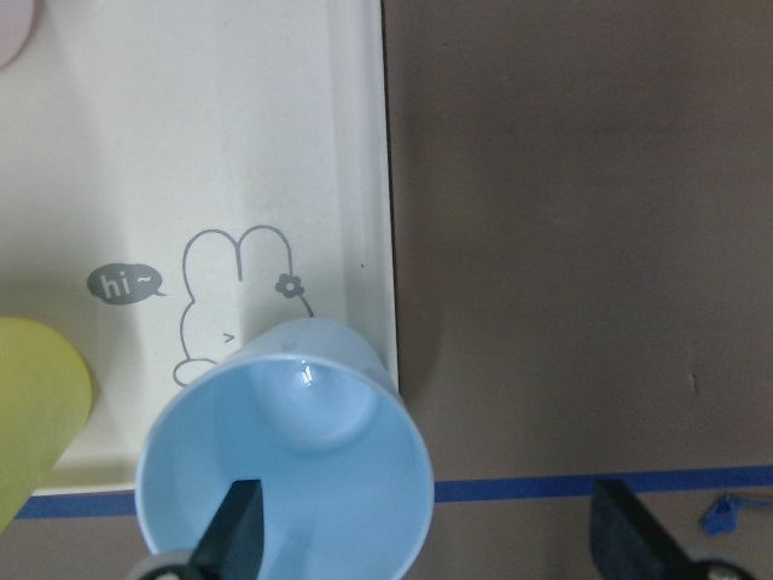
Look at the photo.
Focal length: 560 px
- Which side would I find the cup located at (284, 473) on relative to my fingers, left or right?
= left
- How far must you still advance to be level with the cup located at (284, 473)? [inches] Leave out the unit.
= 1.8
